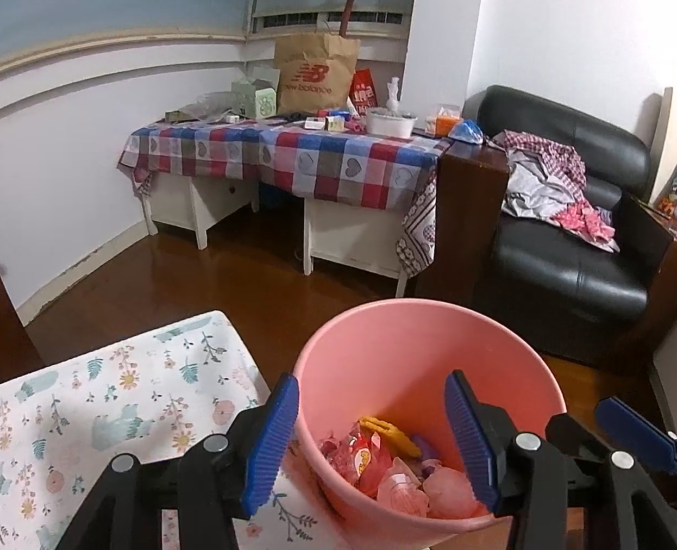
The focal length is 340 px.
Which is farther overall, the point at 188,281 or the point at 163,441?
the point at 188,281

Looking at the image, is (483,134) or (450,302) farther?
(483,134)

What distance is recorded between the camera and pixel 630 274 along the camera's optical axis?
2.411ft

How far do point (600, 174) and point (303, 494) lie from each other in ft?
4.689

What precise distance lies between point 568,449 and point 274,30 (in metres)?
2.127

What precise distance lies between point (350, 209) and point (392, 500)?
90.6cm

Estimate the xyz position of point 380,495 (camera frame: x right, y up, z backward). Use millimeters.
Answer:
(34, -206, -264)

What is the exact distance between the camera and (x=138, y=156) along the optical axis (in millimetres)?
1224

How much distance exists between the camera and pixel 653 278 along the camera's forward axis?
2.144ft

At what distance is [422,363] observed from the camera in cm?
35.1

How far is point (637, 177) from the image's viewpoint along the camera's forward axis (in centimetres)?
91.7

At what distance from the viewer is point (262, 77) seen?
47.52 inches

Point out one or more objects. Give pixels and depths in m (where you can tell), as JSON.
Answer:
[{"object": "pink plastic bin", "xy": [431, 338], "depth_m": 0.336}, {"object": "floral-covered table", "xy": [83, 414]}, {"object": "black armchair", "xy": [566, 251], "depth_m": 0.803}, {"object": "checked cloth", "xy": [289, 154], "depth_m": 0.979}]

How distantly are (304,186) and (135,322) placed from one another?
742 mm

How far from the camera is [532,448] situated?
65 millimetres

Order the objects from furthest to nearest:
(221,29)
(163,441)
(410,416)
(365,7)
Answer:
(221,29)
(365,7)
(410,416)
(163,441)

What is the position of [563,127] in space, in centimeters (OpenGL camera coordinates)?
(85.2, 59.8, -99.8)

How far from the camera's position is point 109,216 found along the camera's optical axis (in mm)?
1256
